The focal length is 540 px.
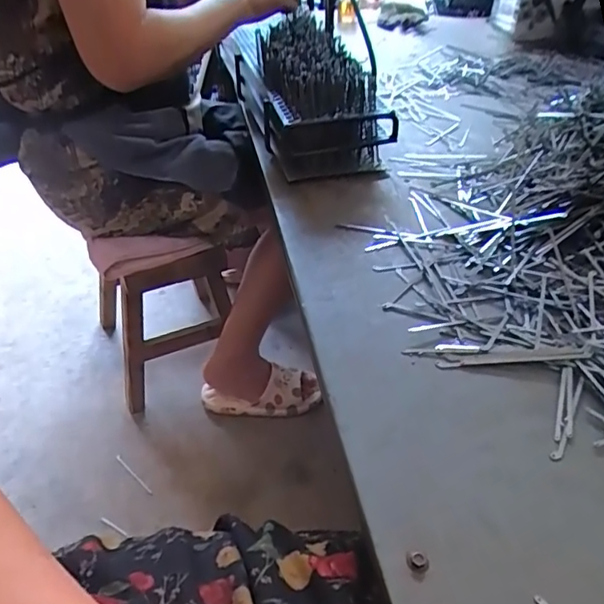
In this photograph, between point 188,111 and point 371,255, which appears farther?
point 188,111

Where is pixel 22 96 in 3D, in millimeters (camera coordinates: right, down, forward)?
(-371, -273, 714)

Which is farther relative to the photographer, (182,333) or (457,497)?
(182,333)

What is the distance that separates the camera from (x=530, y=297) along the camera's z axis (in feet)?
1.75

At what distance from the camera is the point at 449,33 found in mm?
1348

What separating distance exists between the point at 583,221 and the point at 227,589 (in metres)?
0.51

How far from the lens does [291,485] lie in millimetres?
935

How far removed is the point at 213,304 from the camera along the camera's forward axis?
130.0cm

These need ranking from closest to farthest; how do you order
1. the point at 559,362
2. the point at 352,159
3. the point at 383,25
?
the point at 559,362 < the point at 352,159 < the point at 383,25

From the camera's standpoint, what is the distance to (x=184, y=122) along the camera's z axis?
2.938 feet

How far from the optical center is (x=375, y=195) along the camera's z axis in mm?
676

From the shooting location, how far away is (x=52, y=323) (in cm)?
120.4

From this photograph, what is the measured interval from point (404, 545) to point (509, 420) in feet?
0.46

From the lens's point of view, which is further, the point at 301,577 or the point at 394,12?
the point at 394,12

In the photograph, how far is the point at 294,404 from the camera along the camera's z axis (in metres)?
1.04

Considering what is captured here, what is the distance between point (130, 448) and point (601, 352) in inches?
31.59

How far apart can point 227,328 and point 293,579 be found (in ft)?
2.21

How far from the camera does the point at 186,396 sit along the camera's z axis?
3.641 feet

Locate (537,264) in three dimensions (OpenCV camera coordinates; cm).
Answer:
(24.9, -3.9, 57.0)

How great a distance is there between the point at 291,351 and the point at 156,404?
304 millimetres

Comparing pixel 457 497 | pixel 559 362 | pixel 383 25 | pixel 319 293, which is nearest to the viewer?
pixel 457 497

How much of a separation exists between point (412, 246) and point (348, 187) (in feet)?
0.45

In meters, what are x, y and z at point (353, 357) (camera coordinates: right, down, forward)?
(0.046, 0.049, 0.476)
